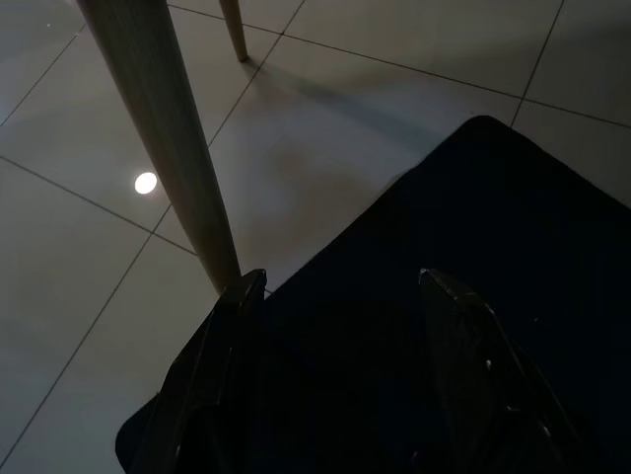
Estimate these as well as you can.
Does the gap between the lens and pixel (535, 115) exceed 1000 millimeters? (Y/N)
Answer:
N
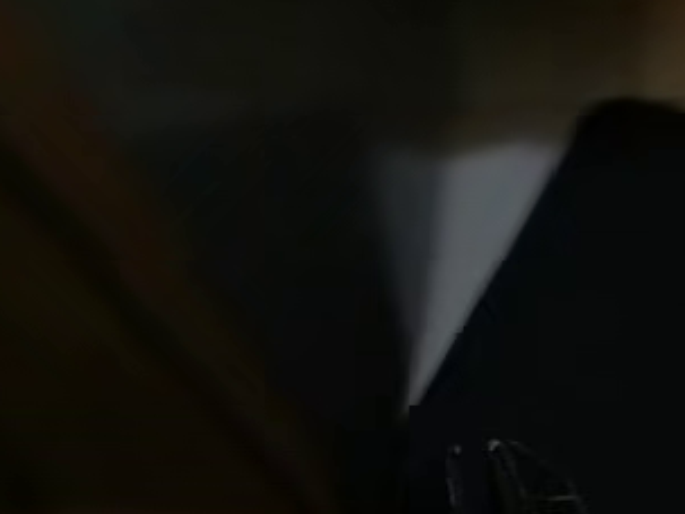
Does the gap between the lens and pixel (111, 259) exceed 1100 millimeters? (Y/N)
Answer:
N
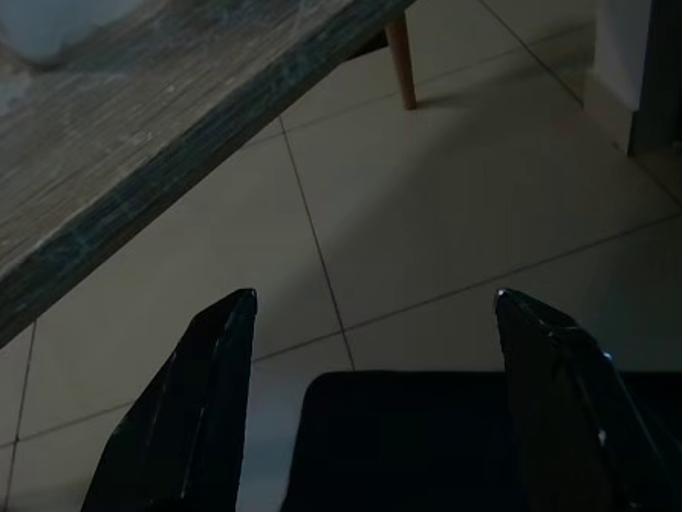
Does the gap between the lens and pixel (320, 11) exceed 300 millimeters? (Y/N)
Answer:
N
